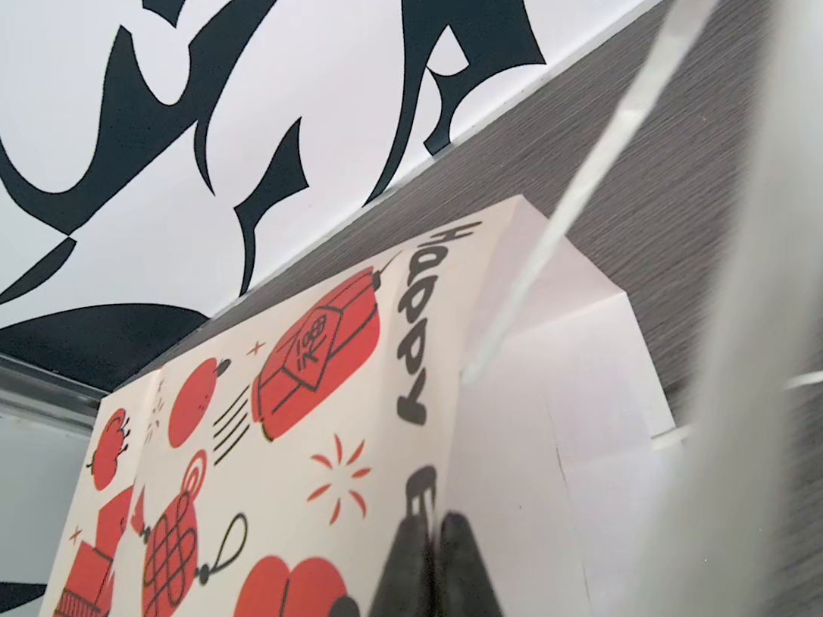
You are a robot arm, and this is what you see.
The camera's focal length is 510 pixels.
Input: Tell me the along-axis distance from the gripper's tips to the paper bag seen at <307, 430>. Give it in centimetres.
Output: About 3.3 centimetres.
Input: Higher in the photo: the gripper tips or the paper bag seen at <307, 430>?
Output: The paper bag seen at <307, 430>.
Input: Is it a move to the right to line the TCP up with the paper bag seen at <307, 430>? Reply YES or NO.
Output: NO.
